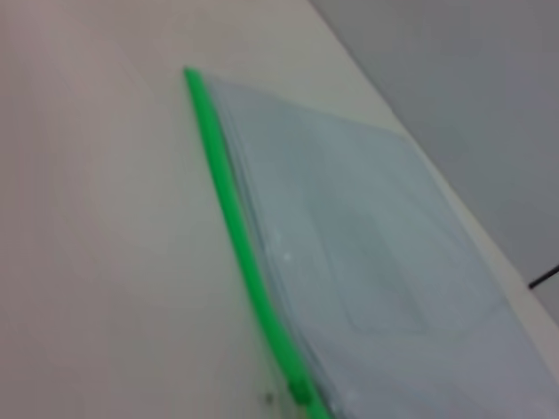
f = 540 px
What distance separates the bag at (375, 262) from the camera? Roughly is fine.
Looks like 36 centimetres.

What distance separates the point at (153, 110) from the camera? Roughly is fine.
Looks like 34 centimetres.

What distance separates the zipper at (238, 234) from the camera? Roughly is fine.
Looks like 31 centimetres.

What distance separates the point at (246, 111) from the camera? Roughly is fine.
Looks like 40 centimetres.

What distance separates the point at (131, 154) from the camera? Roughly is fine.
Looks like 30 centimetres.

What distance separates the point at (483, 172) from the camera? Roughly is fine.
Looks like 50 centimetres.

